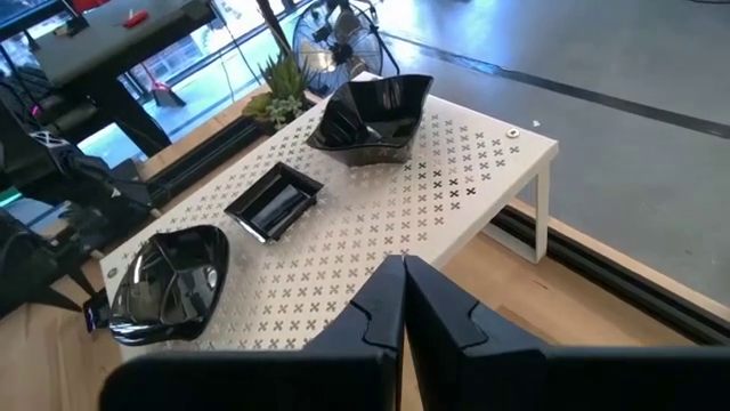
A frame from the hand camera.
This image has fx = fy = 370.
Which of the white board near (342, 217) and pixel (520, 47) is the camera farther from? Pixel (520, 47).
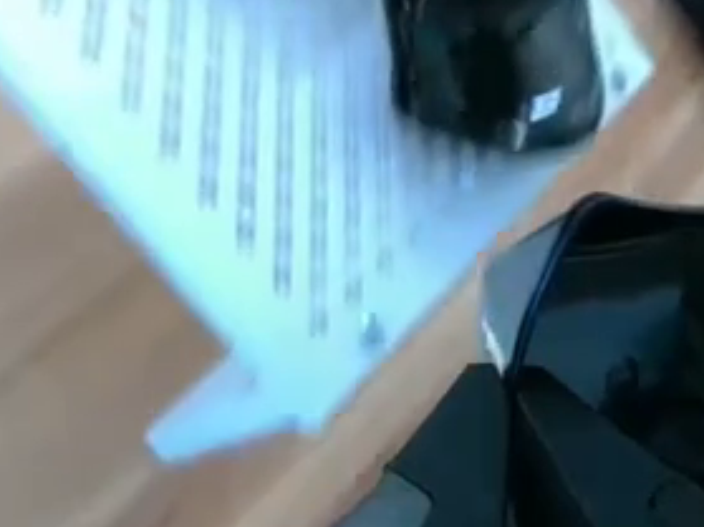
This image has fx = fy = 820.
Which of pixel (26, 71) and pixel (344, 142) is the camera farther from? Pixel (344, 142).
